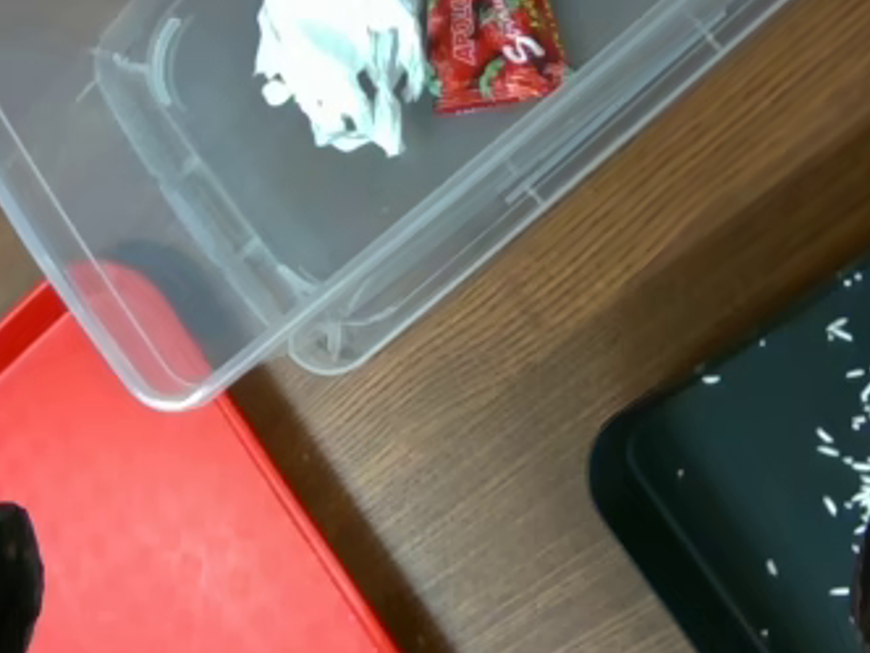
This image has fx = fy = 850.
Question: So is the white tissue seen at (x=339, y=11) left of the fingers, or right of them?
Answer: left

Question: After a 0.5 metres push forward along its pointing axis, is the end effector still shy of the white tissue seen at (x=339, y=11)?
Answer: no

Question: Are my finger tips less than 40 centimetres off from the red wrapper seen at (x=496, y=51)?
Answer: yes

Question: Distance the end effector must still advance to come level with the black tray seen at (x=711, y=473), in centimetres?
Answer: ~17.1 centimetres

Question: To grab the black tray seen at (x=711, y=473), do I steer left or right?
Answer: right

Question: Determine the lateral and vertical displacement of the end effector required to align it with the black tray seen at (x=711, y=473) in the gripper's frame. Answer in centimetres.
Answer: right by 9.5 centimetres, down by 13.3 centimetres

